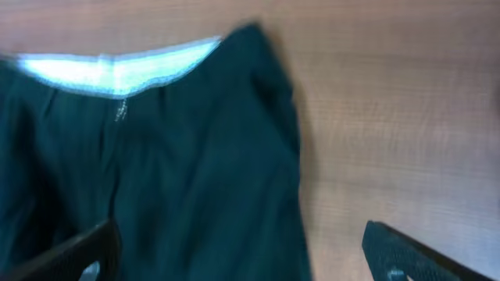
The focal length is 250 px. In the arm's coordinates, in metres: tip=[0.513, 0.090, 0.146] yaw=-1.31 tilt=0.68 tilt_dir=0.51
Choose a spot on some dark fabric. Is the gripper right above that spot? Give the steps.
Dark fabric: at (184, 168)
Going straight down, the gripper lands at: (280, 212)
Offset right in the picture ≈ -0.102 m
Offset up in the picture ≈ 0.044 m
Picture right, in the arm's axes = (cos(yaw), sin(yaw)) = (cos(-1.31), sin(-1.31)) = (0.258, -0.966)
Picture up, in the arm's axes = (-sin(yaw), cos(yaw)) = (0.966, 0.258)
Move = offset right × picture right + offset up × picture up = -0.102 × (0.258, -0.966) + 0.044 × (0.966, 0.258) = (0.016, 0.110) m
Target = tip + move = (0.513, 0.090) + (0.016, 0.110) = (0.529, 0.200) m
Distance to move = √(0.016² + 0.110²) = 0.111 m
Lined up (within 0.02 m)? 0.111 ≥ 0.02, so no
